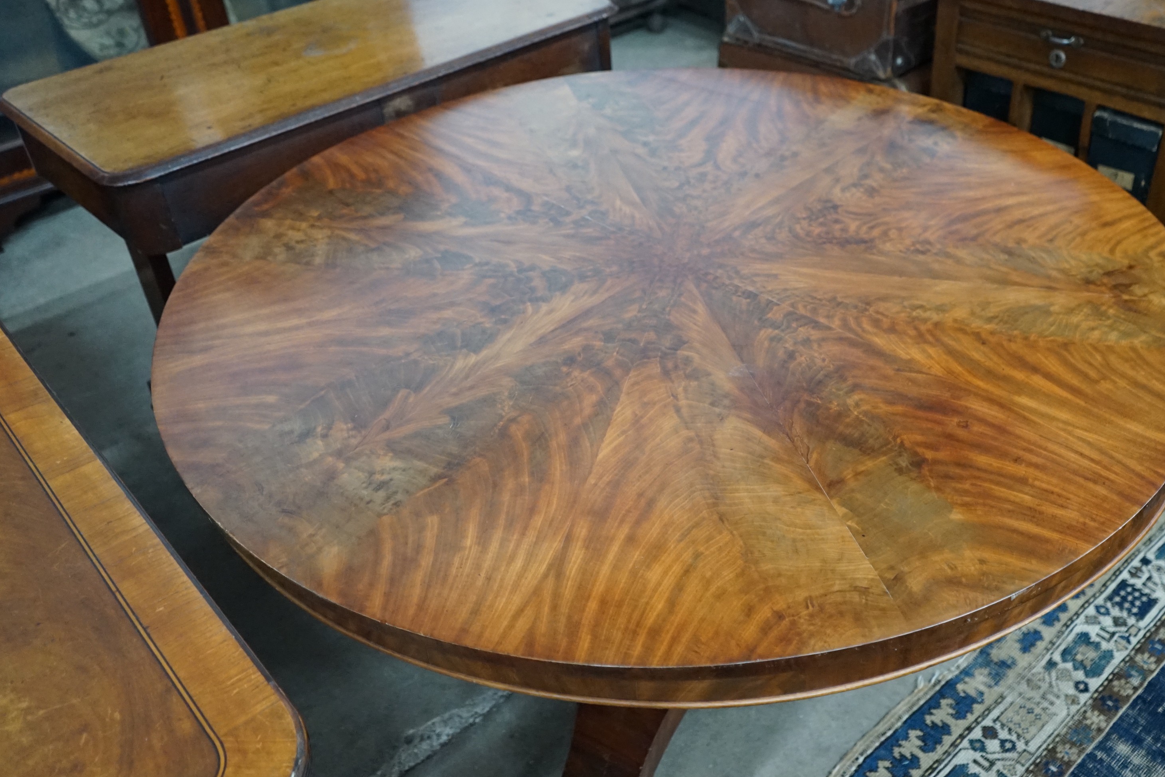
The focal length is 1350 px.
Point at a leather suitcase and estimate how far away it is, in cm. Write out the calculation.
Location: (806, 67)
Opposite edges: (718, 53), (929, 83)
Apparent size = √((929 - 718)² + (83 - 53)²) = 213 px
Actual size ≈ 46.7 cm
Distance = focal length × actual size / apparent size = 1350 × 46.7 / 213 = 296.0 cm
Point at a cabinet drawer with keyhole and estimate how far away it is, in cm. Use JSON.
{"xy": [1067, 53], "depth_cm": 230.1}
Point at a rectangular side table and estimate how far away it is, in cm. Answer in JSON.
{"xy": [290, 93], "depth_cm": 229.6}
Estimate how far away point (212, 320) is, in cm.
173.7
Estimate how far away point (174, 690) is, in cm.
128.9
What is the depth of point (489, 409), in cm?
161.3
